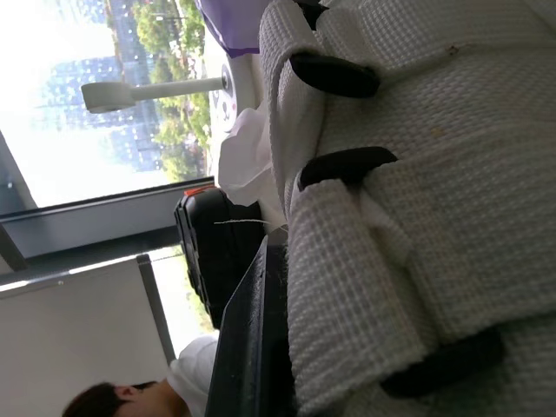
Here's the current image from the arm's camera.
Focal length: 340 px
Input: Please tell me the depth of the spot at pixel 327,93 as seen from the camera. Measure in millimetres.
Output: Along the camera's viewing axis, the spot at pixel 327,93 is 66mm out.
Input: What's the z-distance of the white woven straps at pixel 416,174 from the camera (millimetres)?
Output: As far as I can tell, the white woven straps at pixel 416,174 are 56mm from the camera.
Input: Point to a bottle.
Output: No bottle in view, so I can't say.
